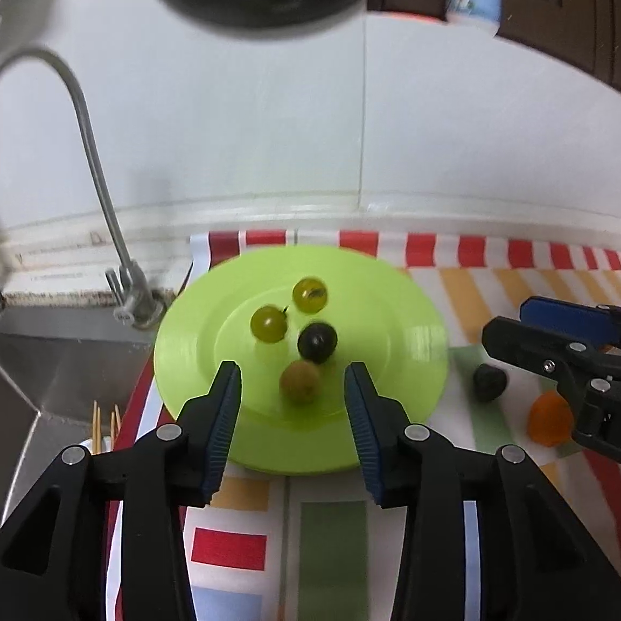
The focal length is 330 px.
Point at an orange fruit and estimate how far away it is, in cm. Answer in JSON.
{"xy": [552, 420], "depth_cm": 15.4}
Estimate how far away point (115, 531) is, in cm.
13.8
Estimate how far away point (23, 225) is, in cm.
34.5
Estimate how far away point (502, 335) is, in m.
0.119
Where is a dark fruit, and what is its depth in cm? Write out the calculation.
Pixel: (318, 340)
Opposite edges: (300, 333), (334, 350)
Size in the image = sqrt((334 - 300)**2 + (350 - 333)**2) = 38 px
Actual size ~ 2.7 cm
Distance from the camera = focal length * actual size / size in the image = 330 * 2.7 / 38 = 23.4 cm
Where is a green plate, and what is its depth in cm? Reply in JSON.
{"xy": [387, 325], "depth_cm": 25.9}
